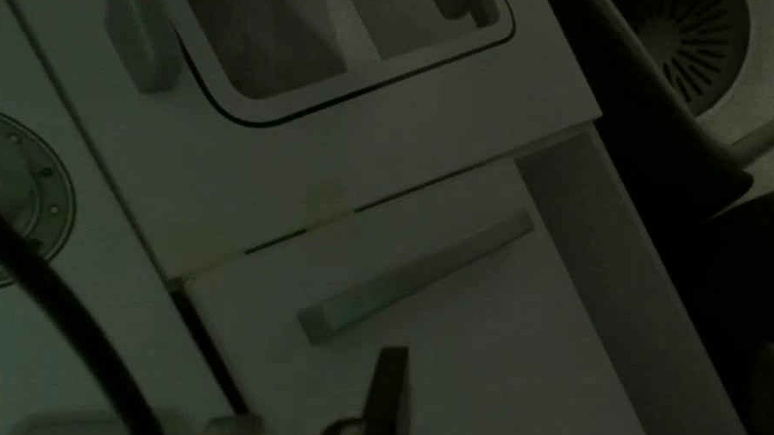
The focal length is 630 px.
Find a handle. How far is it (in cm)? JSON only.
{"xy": [136, 15], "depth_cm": 19.6}
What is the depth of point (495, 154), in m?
0.303
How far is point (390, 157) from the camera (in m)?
0.265
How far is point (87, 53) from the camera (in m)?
0.196
